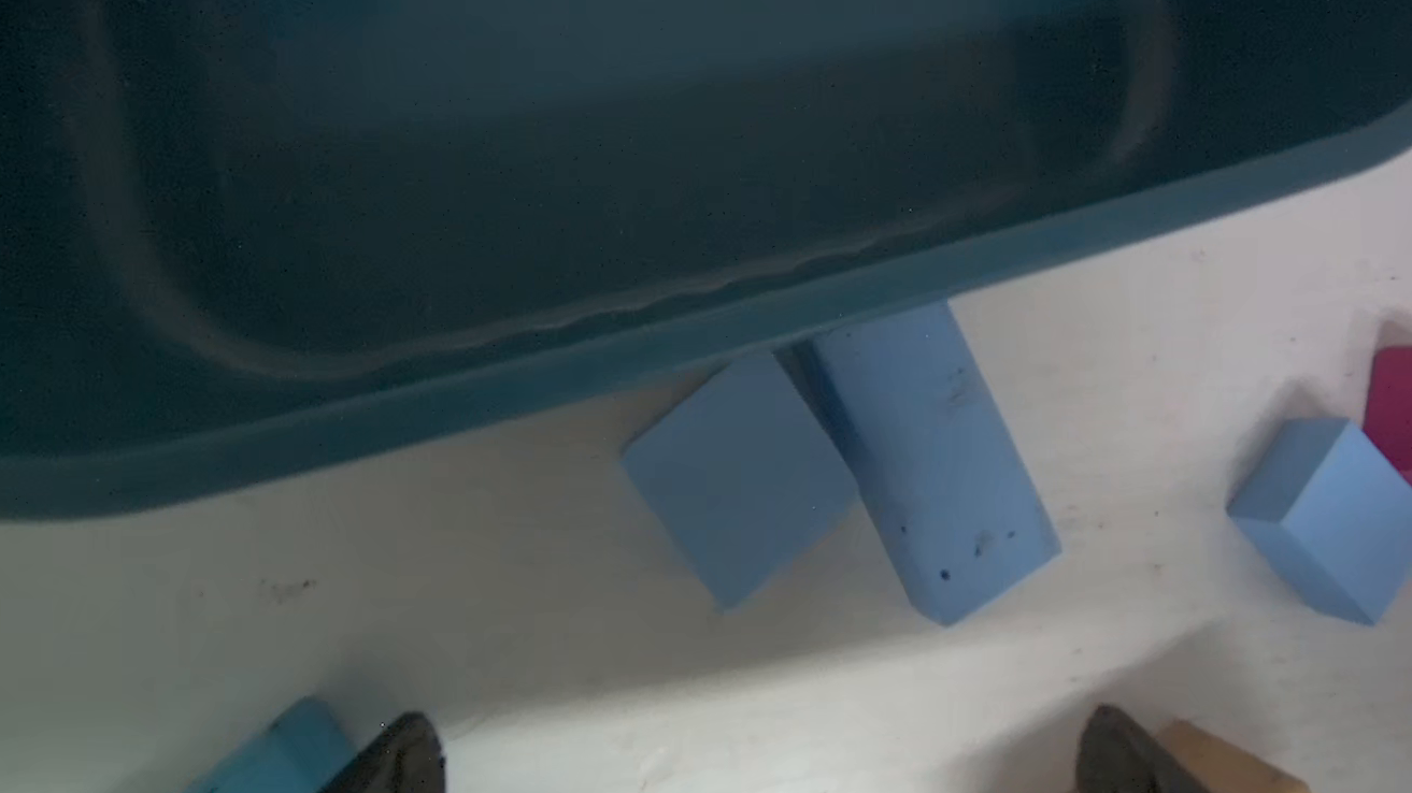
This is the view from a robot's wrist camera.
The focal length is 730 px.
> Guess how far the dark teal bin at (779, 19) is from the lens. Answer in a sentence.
That's 15.4 cm.
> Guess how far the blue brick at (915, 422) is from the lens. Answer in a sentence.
That's 13.8 cm.
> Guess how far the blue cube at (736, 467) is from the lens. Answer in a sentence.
That's 11.8 cm.
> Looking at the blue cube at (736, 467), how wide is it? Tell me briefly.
About 2.9 cm.
